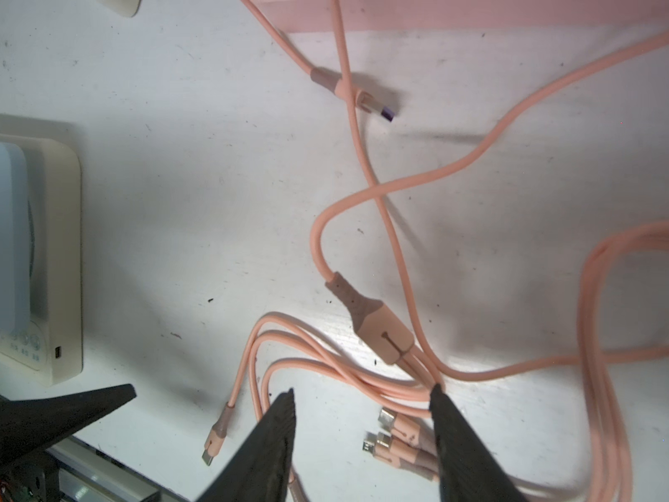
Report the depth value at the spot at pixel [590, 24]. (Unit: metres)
roughly 0.100 m
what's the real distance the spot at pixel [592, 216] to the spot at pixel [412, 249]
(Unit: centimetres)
roughly 7.5 cm
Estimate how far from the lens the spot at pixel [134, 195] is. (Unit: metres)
roughly 0.211 m
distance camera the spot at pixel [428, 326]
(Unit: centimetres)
roughly 13.8 cm
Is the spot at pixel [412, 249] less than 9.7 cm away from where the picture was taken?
no
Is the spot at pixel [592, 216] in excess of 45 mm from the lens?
yes
